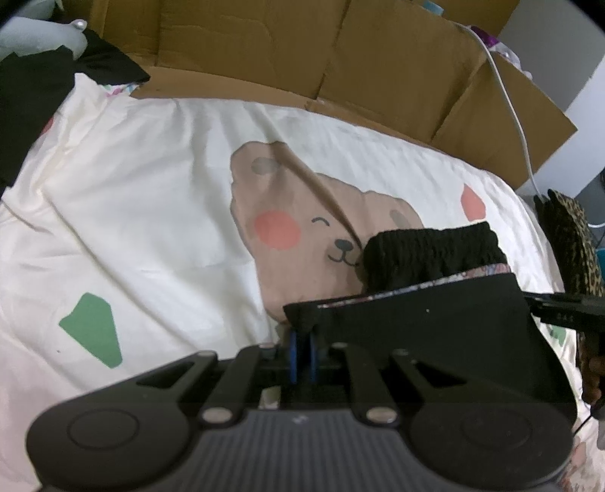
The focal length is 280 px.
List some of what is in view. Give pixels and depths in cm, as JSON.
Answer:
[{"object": "cardboard", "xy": [264, 49], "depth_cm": 31.5}, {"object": "bear-print bedsheet", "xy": [151, 211], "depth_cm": 18.9}, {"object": "ribbed waistband", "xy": [431, 253], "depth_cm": 19.8}]

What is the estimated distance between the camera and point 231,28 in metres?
0.294

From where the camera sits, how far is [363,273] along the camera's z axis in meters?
0.216

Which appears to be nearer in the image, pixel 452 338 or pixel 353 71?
pixel 452 338

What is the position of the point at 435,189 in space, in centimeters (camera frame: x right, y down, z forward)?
(16.2, -9.2, 30.5)

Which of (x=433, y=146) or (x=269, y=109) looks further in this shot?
(x=433, y=146)

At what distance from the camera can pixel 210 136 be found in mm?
238

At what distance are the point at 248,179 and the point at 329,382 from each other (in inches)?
7.10

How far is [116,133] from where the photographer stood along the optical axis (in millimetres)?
210

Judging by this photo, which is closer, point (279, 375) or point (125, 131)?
point (279, 375)

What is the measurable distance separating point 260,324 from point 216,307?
30 millimetres

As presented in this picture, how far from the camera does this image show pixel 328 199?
234mm

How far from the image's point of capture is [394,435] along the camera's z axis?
1.96 inches

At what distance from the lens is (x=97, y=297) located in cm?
14.9

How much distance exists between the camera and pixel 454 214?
11.67 inches

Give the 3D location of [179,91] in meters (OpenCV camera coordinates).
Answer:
(-0.166, -0.238, 0.306)

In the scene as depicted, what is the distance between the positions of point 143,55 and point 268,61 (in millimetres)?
227

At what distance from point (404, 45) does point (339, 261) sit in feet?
1.047
